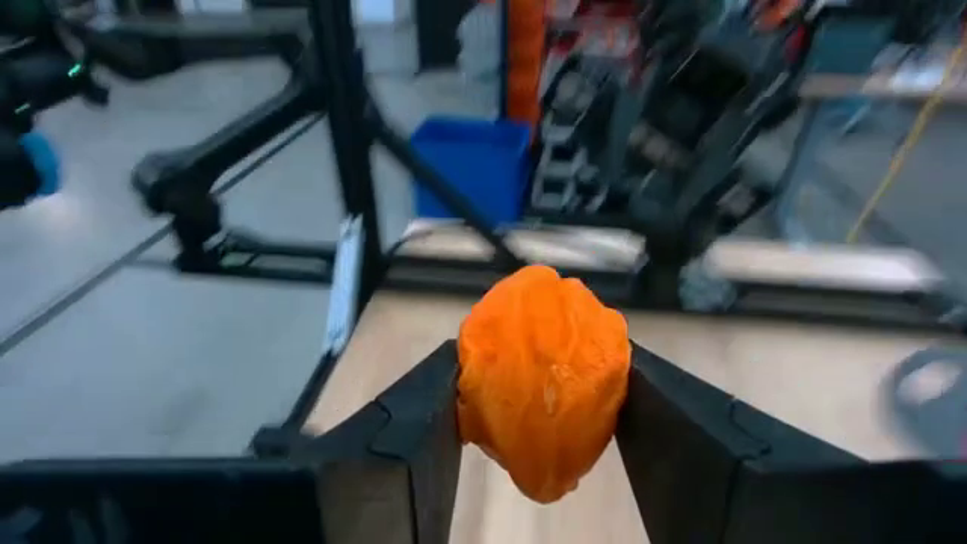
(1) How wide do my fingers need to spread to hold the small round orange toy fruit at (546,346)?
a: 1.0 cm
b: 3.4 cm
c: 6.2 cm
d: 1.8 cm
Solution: b
